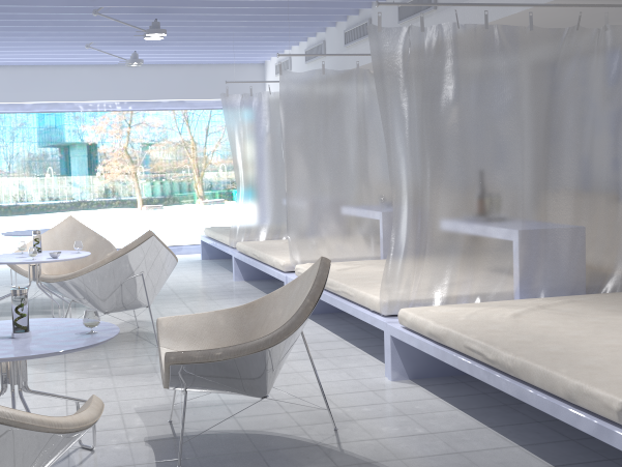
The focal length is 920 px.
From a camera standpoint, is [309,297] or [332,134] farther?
[332,134]

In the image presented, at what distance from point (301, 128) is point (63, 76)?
5383mm

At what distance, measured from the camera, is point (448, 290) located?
492cm

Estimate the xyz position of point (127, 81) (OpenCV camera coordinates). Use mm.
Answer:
(-2311, -1919, 11472)

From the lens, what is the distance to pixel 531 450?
12.0 ft

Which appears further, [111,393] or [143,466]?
[111,393]

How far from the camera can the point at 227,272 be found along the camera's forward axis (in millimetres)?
9825

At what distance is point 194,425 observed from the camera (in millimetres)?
4128

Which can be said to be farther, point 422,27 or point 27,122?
point 27,122

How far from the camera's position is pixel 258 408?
4379 mm

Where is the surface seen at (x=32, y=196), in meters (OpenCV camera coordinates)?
(-3.98, -0.53, 12.96)

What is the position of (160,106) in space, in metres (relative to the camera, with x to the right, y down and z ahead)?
(-1.94, -1.64, 11.75)

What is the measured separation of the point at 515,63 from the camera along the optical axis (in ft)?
16.2

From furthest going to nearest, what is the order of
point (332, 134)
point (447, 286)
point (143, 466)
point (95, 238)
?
point (95, 238), point (332, 134), point (447, 286), point (143, 466)

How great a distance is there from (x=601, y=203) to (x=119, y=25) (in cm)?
494

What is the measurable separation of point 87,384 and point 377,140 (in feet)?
10.4

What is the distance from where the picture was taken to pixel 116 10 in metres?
7.63

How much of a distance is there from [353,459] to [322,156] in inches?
146

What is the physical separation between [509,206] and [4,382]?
2812 mm

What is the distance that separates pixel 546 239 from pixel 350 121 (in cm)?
234

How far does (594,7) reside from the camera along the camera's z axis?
5.37 meters

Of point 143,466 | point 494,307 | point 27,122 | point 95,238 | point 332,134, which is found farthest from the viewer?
point 27,122

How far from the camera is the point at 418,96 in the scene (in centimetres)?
486
